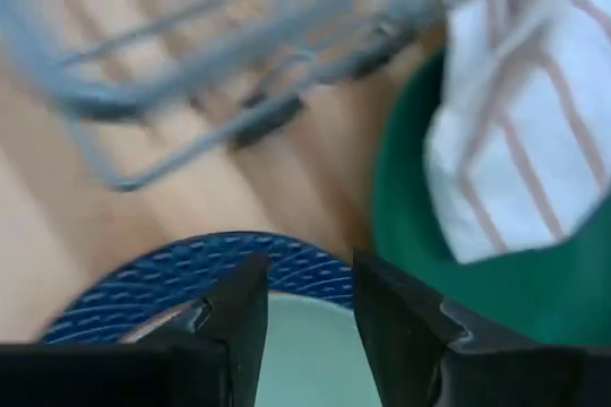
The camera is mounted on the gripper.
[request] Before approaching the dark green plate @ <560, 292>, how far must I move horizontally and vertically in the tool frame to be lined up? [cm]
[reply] The gripper should go 20.6 cm right and 10.6 cm down.
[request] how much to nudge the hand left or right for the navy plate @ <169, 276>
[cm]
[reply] That's 6.2 cm left.
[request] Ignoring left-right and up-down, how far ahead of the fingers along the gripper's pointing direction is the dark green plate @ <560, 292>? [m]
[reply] It's 0.144 m.
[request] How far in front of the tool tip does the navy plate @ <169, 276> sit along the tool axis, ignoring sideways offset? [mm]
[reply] 52 mm forward.
